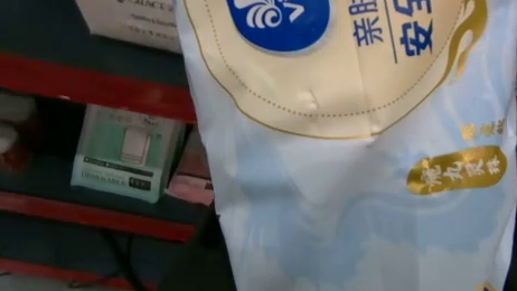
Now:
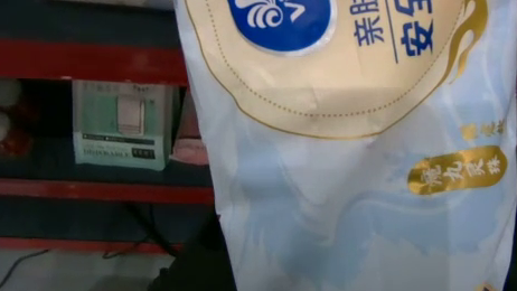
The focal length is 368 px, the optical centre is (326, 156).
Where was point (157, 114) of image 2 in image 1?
[161, 148]
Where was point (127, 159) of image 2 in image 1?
[122, 187]
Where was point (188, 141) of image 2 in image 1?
[185, 178]
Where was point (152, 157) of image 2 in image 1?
[148, 188]
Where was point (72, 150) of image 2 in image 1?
[70, 173]
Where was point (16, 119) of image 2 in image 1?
[22, 133]
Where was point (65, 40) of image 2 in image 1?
[108, 72]
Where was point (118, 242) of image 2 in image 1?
[88, 272]
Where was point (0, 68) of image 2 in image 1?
[41, 88]
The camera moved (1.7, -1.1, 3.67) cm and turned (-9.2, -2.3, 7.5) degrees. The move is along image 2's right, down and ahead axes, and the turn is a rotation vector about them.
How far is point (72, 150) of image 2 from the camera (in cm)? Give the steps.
Match in image 1: (70, 173)
Lens distortion: small
Without the rotation = (70, 173) rotated by (9.2, 2.3, -7.5) degrees = (92, 146)
Disparity in x = 92 - 72 = 20 px
Pixels from centre = 92 - 326 = -234 px
Depth = (focal length * move right - pixels from centre * move ahead) / disparity = (368 * 1.7 - (-234) * 3.67) / 20 = (625.6 - (-858.78)) / 20 = 1484.38 / 20 = 74.2 cm
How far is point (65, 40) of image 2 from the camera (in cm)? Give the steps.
Match in image 1: (108, 72)
Lens distortion: small
Without the rotation = (108, 72) rotated by (9.2, 2.3, -7.5) degrees = (105, 40)
Disparity in x = 105 - 65 = 40 px
Pixels from centre = 105 - 326 = -221 px
Depth = (focal length * move right - pixels from centre * move ahead) / disparity = (368 * 1.7 - (-221) * 3.67) / 40 = (625.6 - (-811.07)) / 40 = 1436.67 / 40 = 35.9 cm
